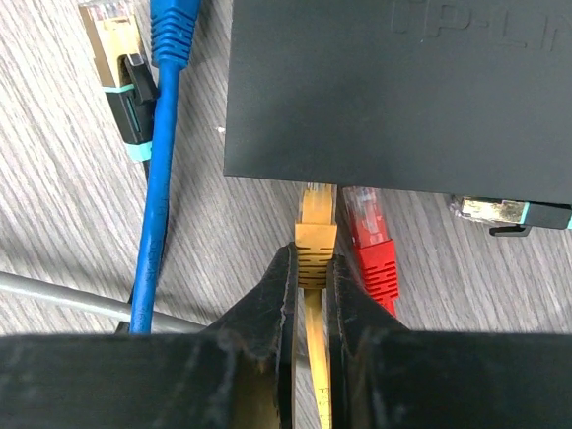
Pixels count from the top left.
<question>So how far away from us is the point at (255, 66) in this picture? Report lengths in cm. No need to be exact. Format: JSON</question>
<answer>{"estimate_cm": 12}</answer>
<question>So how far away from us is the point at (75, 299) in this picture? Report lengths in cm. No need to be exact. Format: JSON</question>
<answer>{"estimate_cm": 15}</answer>
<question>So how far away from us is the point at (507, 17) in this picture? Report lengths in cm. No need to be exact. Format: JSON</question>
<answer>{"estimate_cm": 12}</answer>
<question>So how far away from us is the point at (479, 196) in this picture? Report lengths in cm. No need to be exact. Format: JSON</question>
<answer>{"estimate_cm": 13}</answer>
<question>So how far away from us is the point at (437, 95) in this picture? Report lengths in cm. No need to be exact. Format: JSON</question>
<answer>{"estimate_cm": 12}</answer>
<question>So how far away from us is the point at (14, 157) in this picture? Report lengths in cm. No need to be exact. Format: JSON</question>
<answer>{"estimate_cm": 15}</answer>
